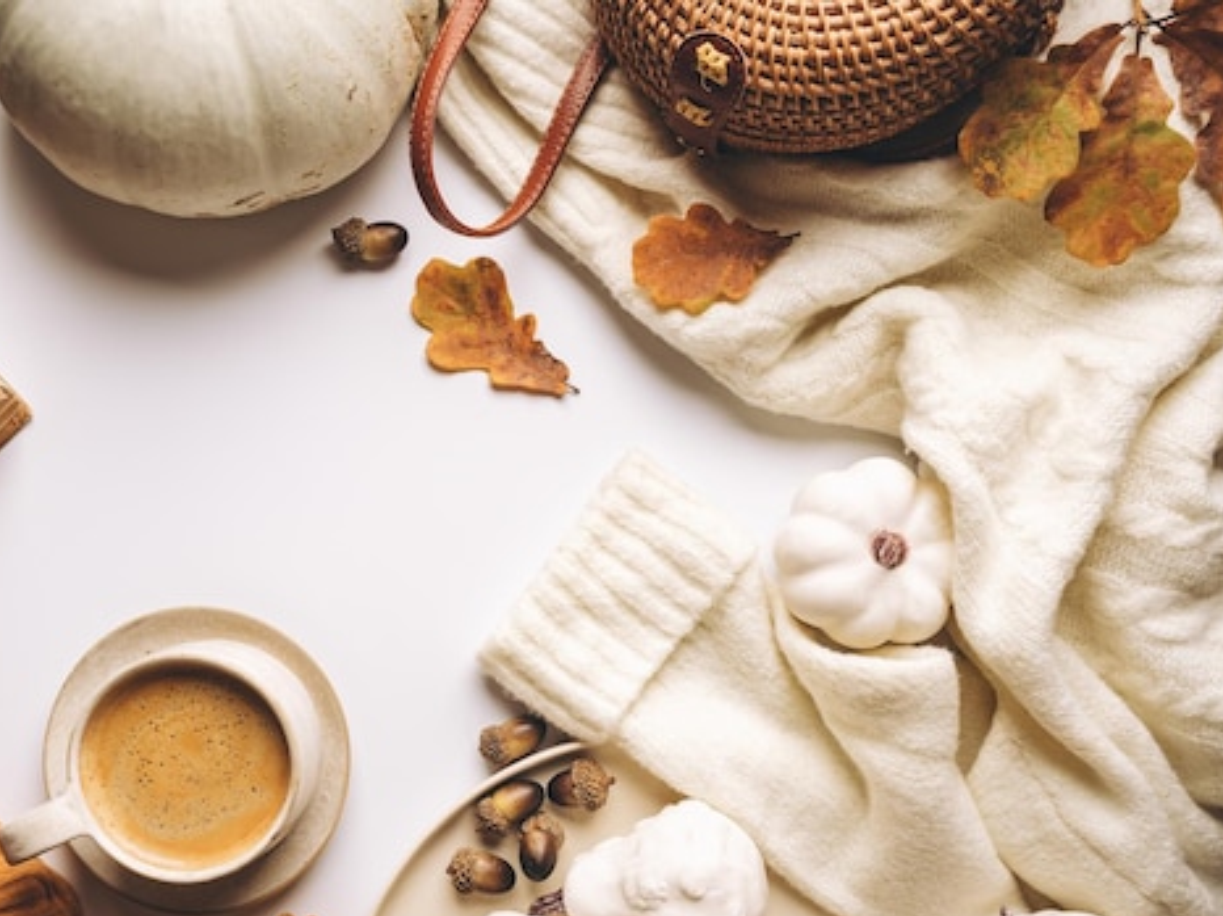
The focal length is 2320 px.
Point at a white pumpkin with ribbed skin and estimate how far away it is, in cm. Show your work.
Position in the image: (867, 555)
Edges: (859, 646), (880, 458)
Size in pixels = √((880 - 859)² + (646 - 458)²) = 189 px
Actual size ≈ 8.0 cm
Distance = focal length × actual size / size in pixels = 2320 × 8.0 / 189 = 98.2 cm
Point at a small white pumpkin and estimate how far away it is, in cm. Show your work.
Position in the image: (670, 888)
Edges: (534, 904), (767, 885)
Size in pixels = √((767 - 534)² + (904 - 885)²) = 234 px
Actual size ≈ 9.6 cm
Distance = focal length × actual size / size in pixels = 2320 × 9.6 / 234 = 95.2 cm
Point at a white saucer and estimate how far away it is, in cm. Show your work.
Position in the image: (329, 759)
Edges: (156, 612), (269, 896)
Size in pixels = √((269 - 156)² + (896 - 612)²) = 306 px
Actual size ≈ 13.1 cm
Distance = focal length × actual size / size in pixels = 2320 × 13.1 / 306 = 99.3 cm
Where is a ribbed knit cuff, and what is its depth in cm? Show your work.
Position in the image: (615, 599)
Edges: (534, 704), (696, 497)
Size in pixels = √((696 - 534)² + (704 - 497)²) = 263 px
Actual size ≈ 11.4 cm
Distance = focal length × actual size / size in pixels = 2320 × 11.4 / 263 = 100.6 cm
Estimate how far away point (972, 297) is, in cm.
101.2
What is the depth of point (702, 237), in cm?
101.3
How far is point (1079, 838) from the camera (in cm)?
98.2
